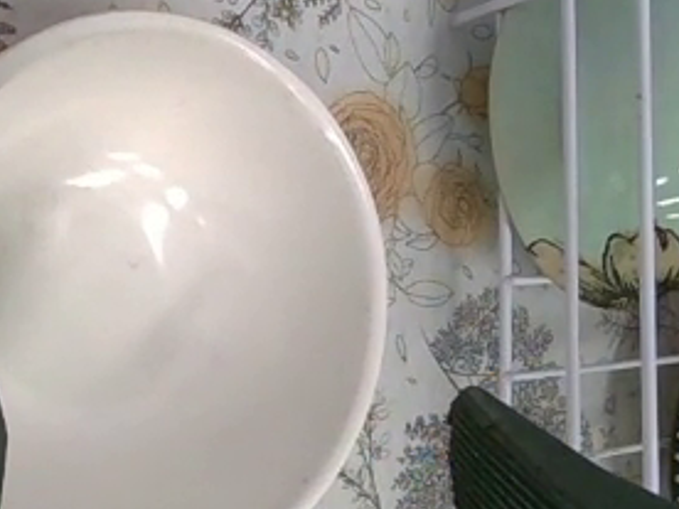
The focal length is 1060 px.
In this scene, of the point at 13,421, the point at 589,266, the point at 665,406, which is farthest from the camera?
the point at 665,406

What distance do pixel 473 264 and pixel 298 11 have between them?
102mm

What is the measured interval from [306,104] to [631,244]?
122mm

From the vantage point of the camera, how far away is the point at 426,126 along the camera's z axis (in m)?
0.338

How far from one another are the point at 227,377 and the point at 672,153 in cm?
13.7

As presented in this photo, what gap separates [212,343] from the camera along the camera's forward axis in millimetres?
270

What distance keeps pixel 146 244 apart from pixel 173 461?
0.178ft

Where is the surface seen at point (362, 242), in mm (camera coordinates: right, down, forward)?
(5, -3, 247)

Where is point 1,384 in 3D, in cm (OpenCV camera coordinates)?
(-7.9, 3.1, 24.1)

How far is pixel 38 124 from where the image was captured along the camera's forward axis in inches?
8.71

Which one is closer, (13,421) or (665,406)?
(13,421)

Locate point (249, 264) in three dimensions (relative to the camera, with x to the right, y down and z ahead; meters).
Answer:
(-0.023, 0.002, 0.261)

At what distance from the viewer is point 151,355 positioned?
0.269 metres

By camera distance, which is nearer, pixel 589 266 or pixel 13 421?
pixel 13 421

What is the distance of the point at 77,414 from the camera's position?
25.5 cm

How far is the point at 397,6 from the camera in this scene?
332 millimetres

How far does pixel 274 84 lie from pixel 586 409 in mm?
208

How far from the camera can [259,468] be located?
23.9 centimetres

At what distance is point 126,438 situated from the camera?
0.260 m

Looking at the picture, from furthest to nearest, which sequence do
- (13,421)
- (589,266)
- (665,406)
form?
(665,406) → (589,266) → (13,421)

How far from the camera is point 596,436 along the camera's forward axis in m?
0.392
